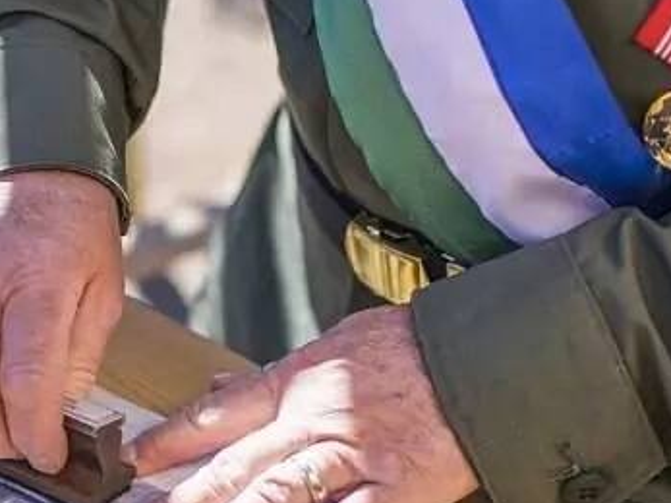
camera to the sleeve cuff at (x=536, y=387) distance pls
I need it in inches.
40 inches
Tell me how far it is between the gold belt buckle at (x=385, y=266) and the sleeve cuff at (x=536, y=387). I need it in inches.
6 inches
